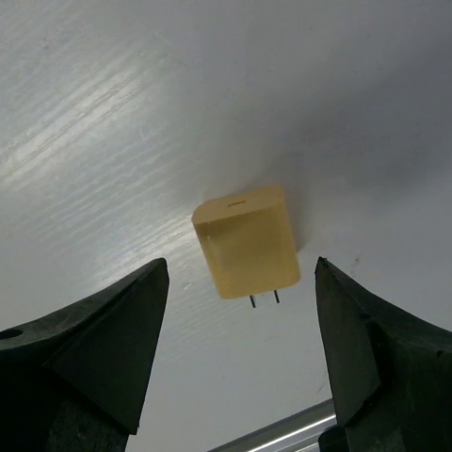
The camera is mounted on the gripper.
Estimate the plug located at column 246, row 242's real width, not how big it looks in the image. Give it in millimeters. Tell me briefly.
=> The real-world width of the plug located at column 246, row 242 is close to 41 millimeters.
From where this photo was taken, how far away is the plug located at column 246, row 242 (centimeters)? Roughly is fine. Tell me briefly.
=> The plug located at column 246, row 242 is at a depth of 16 centimeters.
